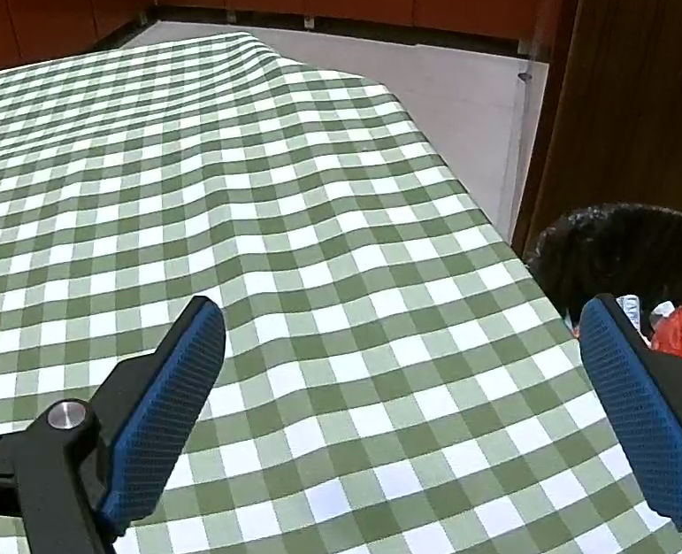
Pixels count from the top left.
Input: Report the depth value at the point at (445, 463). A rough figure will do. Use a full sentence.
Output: Measured from the camera, the point at (445, 463) is 8in away.
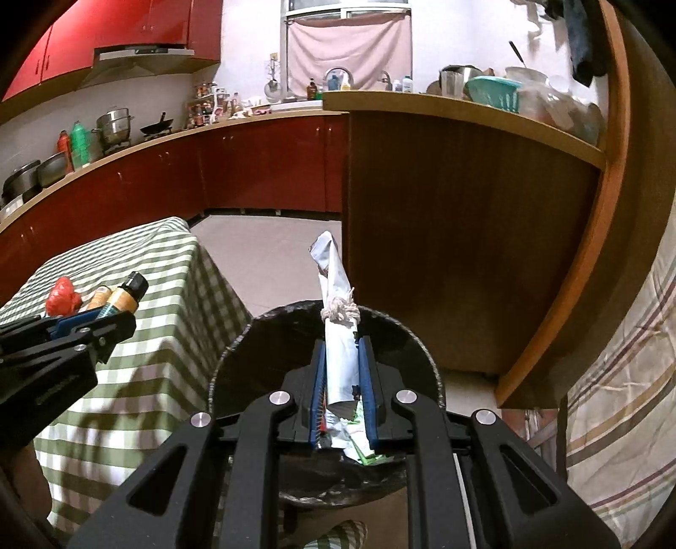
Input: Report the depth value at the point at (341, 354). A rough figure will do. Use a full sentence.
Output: Measured from the camera, the point at (341, 354) is 5in away.
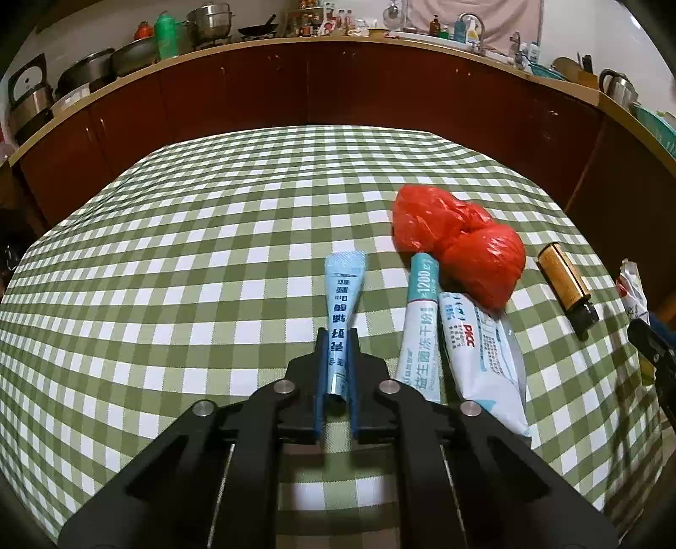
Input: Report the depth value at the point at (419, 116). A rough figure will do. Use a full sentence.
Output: Measured from the camera, the point at (419, 116) is 55in away.
